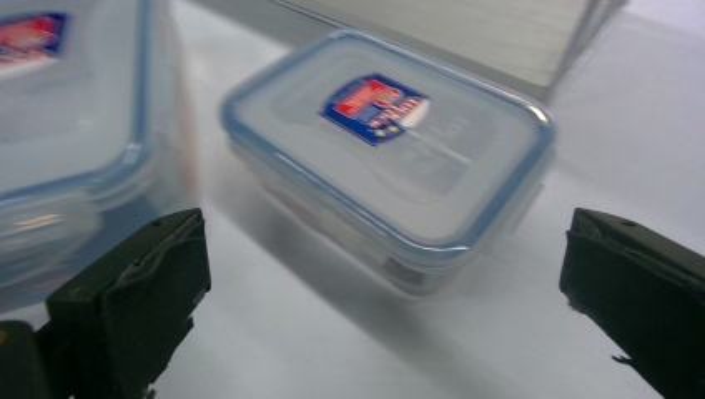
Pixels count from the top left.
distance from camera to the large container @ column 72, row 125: 5.1 inches
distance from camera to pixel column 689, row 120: 8.2 inches
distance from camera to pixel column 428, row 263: 4.5 inches
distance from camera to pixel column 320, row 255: 6.7 inches
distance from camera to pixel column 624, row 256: 2.8 inches
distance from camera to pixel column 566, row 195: 7.2 inches
